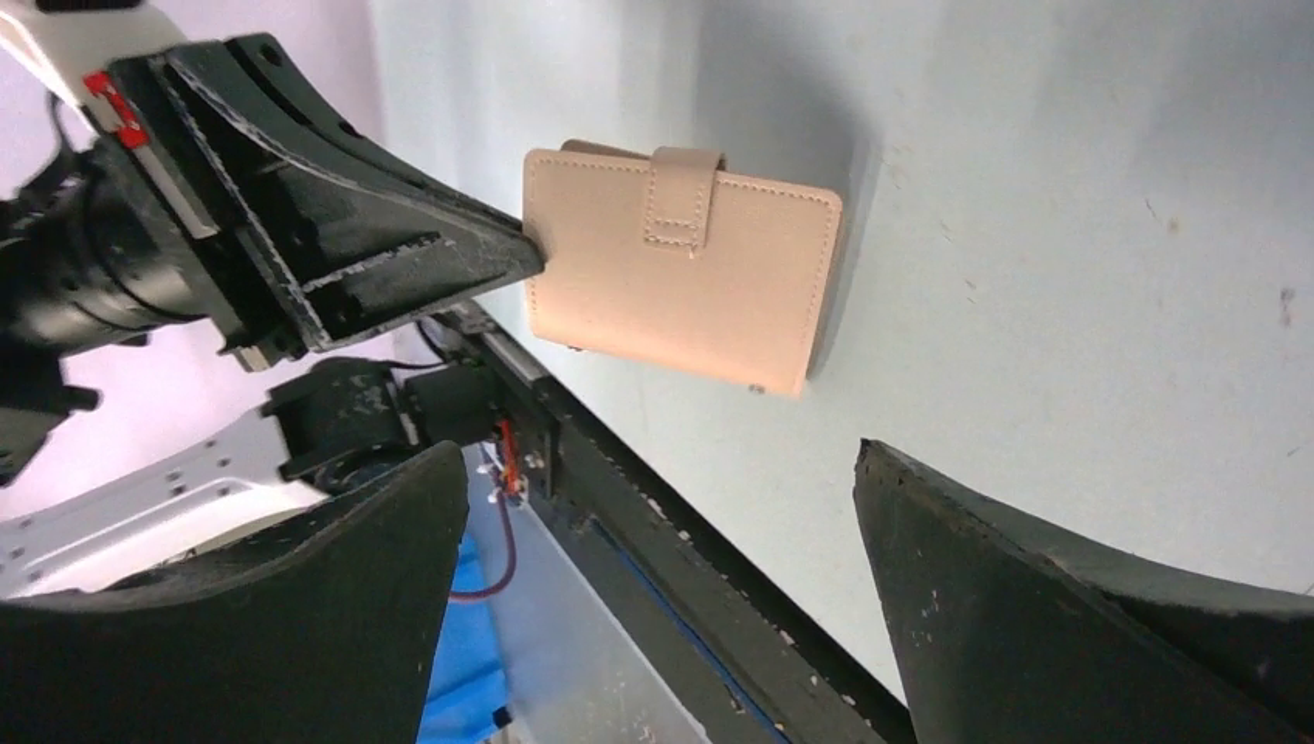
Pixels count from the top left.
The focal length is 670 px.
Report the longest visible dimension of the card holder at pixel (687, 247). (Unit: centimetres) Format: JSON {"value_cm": 10.4}
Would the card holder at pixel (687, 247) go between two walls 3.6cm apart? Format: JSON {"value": false}
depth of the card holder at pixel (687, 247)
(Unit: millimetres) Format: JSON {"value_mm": 216}
